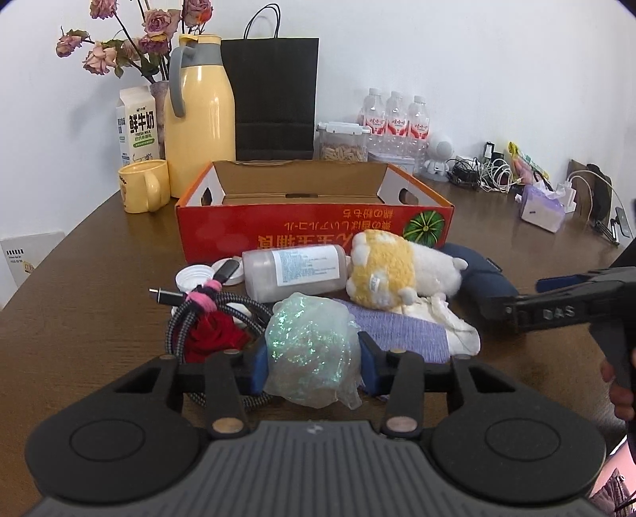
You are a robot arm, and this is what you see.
**Question:** Estimate depth: the crumpled iridescent plastic bag seen at [312, 350]. Answer in centimetres. Round it. Spell it out.
**Answer:** Thirteen centimetres

**Question:** Depth reading at the tabletop seen at [99, 278]? Answer in centimetres. Round it. Spell it out.
**Answer:** Twenty-nine centimetres

**Question:** How far is the spot at pixel [319, 224] from the crumpled iridescent plastic bag seen at [312, 350]? Answer in centimetres. Round it. Spell it out.
**Answer:** Twenty-one centimetres

